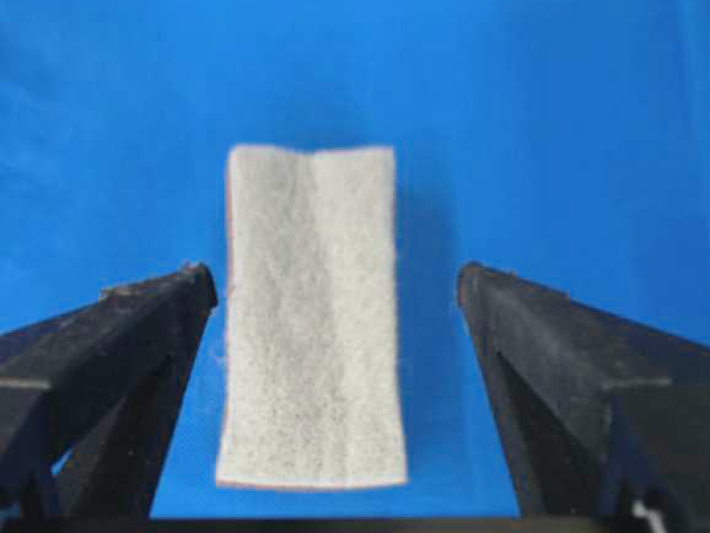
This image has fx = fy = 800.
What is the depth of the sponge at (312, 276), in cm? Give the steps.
Physical size ≈ 10.8 cm
Edge pixels: (311, 489), (314, 152)
Apparent size = √((314 − 311)² + (489 − 152)²) = 337 px
Distance = focal length × physical size ÷ apparent size = 800 × 10.8 ÷ 337 = 25.6 cm
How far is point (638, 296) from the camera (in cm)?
28.4
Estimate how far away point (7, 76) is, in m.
0.297
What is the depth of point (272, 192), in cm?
26.0
